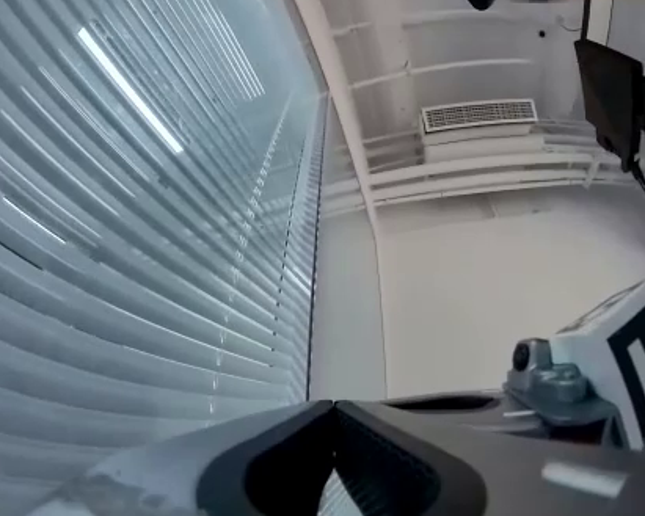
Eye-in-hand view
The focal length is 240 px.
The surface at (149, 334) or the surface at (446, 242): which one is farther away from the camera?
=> surface at (446, 242)
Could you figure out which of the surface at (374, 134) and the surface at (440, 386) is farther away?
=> surface at (374, 134)
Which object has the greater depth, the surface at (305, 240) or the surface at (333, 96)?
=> surface at (333, 96)
